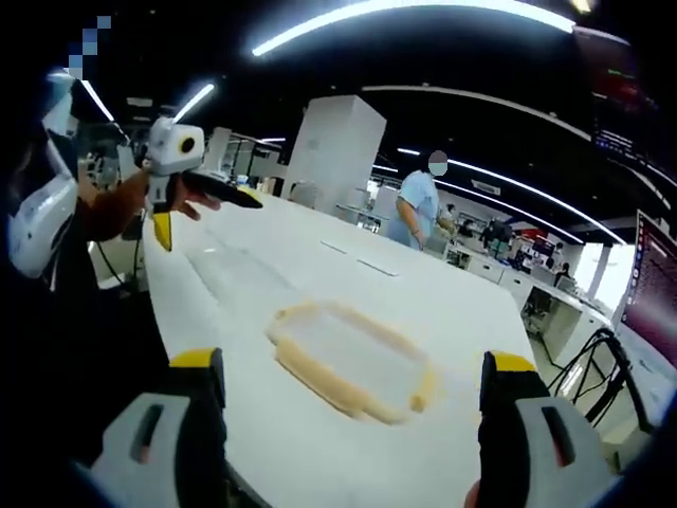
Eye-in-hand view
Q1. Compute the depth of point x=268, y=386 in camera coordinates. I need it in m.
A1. 0.18 m

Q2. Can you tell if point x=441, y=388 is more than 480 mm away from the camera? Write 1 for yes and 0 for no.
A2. 0

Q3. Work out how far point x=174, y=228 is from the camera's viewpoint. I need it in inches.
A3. 19 in

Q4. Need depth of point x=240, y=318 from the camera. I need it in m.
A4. 0.27 m

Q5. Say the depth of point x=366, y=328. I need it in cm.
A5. 33 cm

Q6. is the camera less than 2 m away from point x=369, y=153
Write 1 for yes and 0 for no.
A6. 0

